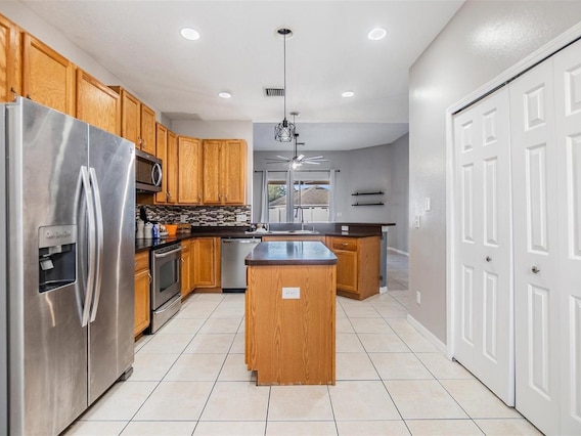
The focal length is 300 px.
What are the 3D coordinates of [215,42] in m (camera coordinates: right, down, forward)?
(-0.70, -1.63, 2.76)

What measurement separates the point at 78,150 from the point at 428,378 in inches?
106

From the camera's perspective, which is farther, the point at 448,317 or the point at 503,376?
the point at 448,317

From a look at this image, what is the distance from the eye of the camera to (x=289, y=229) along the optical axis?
5176 mm

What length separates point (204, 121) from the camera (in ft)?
16.5

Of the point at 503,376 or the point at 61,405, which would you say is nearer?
the point at 61,405

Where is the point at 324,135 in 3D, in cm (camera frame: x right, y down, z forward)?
(83, -200, 722)

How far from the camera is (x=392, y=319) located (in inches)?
130

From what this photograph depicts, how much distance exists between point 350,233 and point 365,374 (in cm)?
235

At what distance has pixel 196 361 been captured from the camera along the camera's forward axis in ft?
7.83

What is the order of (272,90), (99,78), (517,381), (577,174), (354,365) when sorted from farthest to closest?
(272,90) → (99,78) → (354,365) → (517,381) → (577,174)

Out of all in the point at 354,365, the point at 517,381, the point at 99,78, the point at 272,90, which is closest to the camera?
the point at 517,381

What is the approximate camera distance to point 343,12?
91.7 inches

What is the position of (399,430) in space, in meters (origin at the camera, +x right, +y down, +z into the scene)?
(0.60, 1.16, 1.62)

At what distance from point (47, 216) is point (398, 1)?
2655 mm

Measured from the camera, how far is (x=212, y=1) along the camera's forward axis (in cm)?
223

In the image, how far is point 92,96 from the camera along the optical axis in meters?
2.58

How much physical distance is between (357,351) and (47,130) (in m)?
2.61

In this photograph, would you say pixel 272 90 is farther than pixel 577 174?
Yes

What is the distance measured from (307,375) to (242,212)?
11.2 feet

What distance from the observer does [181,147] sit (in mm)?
4524

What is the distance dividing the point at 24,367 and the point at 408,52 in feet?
12.0

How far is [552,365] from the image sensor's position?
1511 mm
